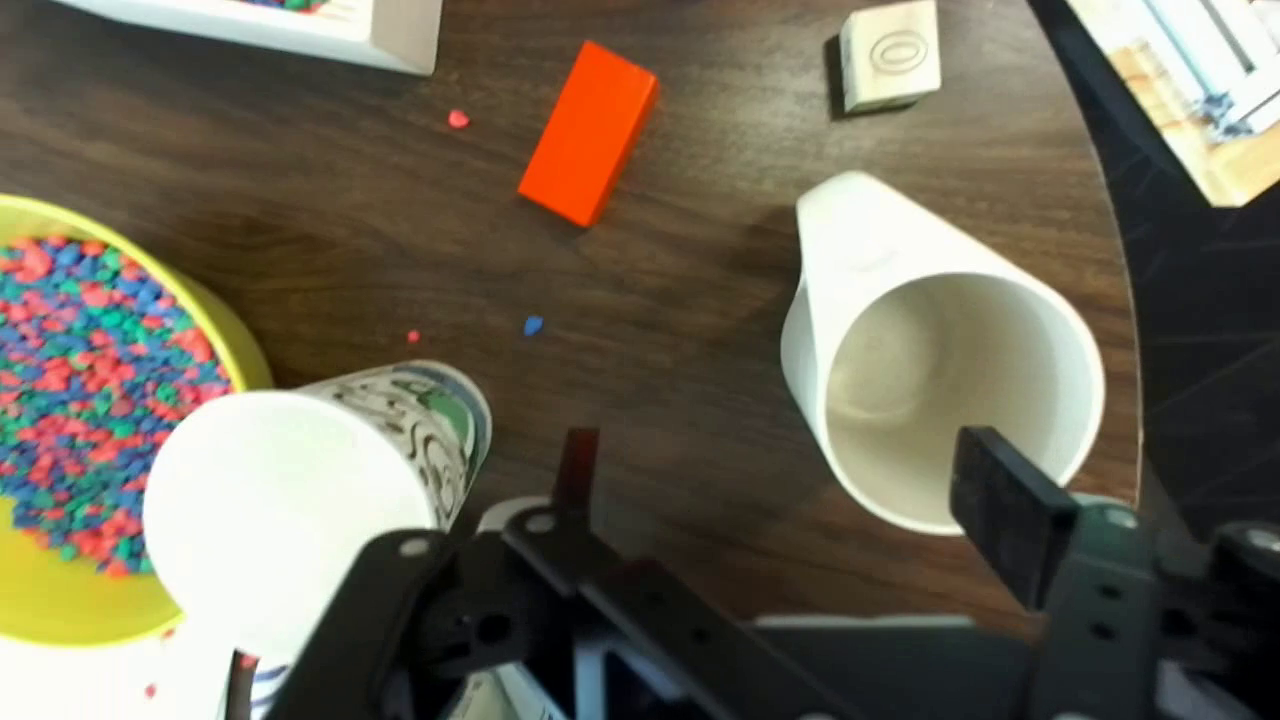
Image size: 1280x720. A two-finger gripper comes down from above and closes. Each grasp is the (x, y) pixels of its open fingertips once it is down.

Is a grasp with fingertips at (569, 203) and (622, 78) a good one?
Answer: No

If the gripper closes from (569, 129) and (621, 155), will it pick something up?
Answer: No

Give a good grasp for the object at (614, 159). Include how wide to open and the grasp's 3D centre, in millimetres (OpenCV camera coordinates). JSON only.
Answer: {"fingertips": [[536, 111], [653, 172]], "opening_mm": 51, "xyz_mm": [-19, -87, 287]}

